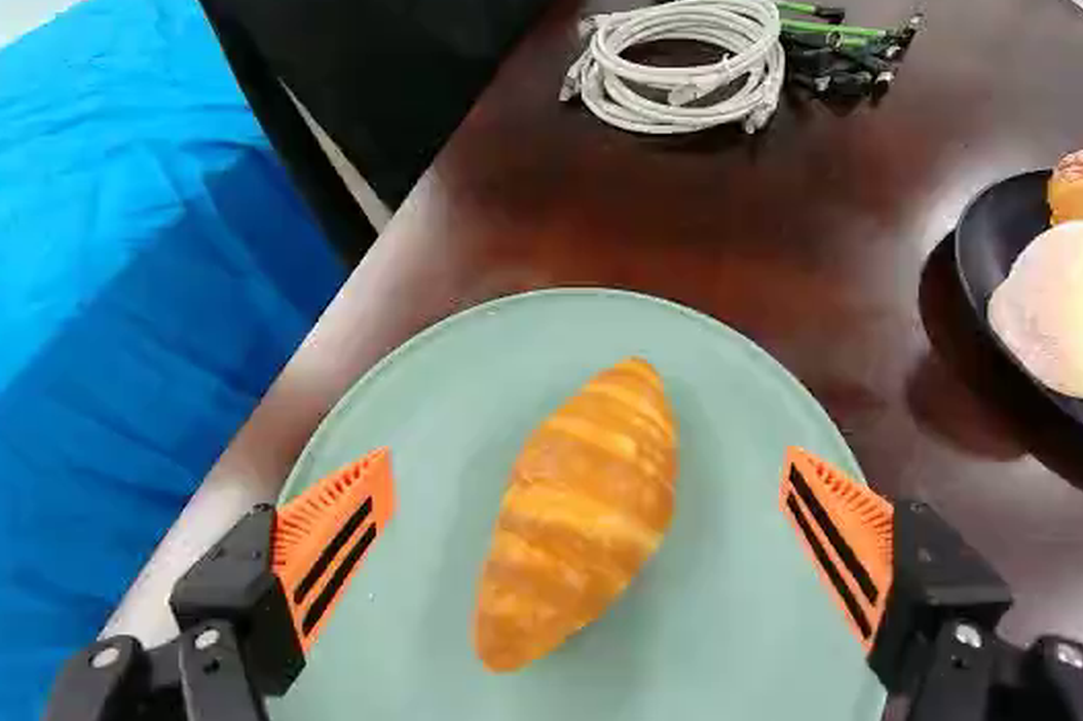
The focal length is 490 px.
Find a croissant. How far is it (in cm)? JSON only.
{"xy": [580, 514], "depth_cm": 18.2}
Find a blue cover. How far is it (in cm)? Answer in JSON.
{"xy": [91, 372], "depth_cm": 63.0}
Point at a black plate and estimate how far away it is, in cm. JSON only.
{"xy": [1018, 372], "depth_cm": 26.5}
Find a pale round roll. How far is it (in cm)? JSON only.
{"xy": [1077, 311], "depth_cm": 22.6}
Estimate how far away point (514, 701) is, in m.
0.18
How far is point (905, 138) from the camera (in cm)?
39.4
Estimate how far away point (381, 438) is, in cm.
23.7
